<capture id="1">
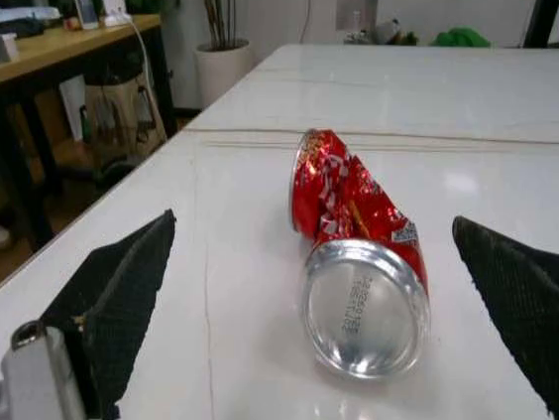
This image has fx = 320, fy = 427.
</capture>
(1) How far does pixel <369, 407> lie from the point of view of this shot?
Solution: 0.139 metres.
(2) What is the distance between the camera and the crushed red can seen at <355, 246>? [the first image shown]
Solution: 0.125 metres.
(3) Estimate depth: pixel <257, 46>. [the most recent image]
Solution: 2.385 metres.
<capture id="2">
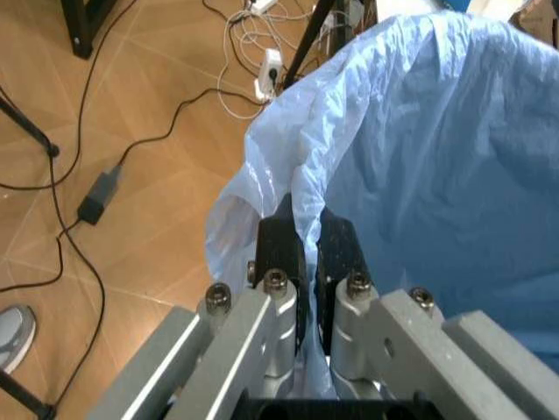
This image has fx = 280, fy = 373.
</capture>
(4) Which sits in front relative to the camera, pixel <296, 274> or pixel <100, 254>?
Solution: Pixel <296, 274>.
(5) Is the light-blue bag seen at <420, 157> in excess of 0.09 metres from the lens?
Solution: Yep.
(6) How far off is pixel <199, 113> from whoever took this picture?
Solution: 1.165 metres.
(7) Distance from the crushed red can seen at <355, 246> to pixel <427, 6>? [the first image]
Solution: 2.256 metres.
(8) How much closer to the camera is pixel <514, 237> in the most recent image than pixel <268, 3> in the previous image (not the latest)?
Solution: 2.070 metres.
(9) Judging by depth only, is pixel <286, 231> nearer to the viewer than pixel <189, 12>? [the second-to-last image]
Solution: Yep.
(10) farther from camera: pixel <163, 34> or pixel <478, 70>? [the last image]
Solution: Pixel <163, 34>.
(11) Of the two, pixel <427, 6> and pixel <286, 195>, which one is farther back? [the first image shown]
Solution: Pixel <427, 6>.
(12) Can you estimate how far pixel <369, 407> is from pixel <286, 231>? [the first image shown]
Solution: 0.109 metres.
